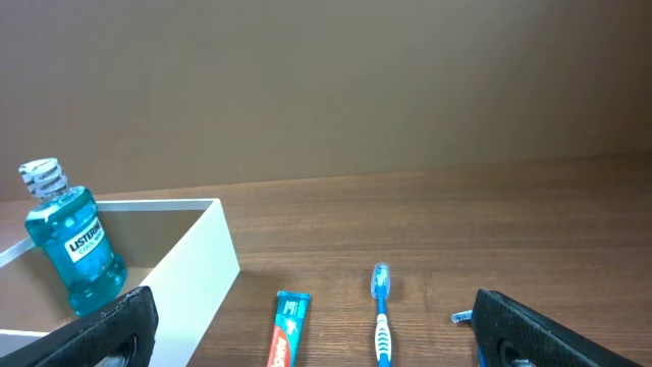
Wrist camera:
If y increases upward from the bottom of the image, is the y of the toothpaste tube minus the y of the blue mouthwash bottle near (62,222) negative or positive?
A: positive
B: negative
B

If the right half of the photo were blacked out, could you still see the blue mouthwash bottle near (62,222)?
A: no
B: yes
B

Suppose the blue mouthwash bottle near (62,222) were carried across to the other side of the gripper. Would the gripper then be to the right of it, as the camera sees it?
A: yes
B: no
B

